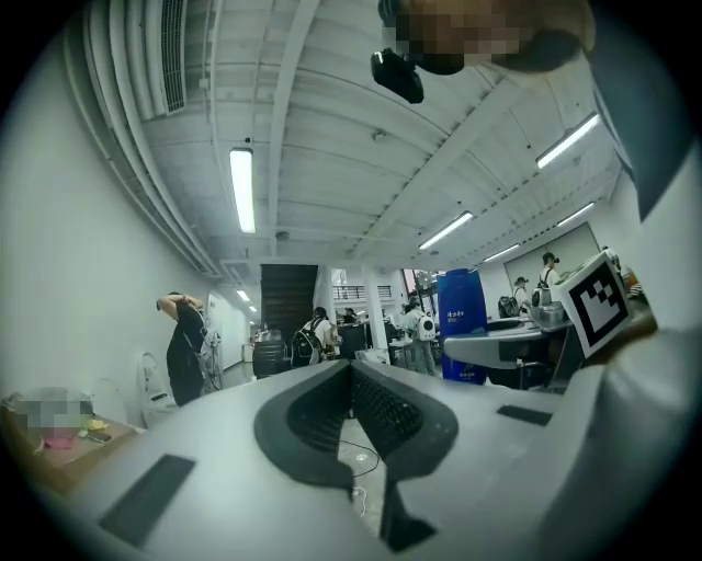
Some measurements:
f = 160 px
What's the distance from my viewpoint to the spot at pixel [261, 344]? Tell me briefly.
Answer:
2.70 metres, roughly.
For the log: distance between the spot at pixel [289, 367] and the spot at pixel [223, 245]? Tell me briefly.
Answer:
Around 2.56 metres.
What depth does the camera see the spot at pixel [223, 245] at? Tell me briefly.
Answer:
I'd estimate 2.72 metres.
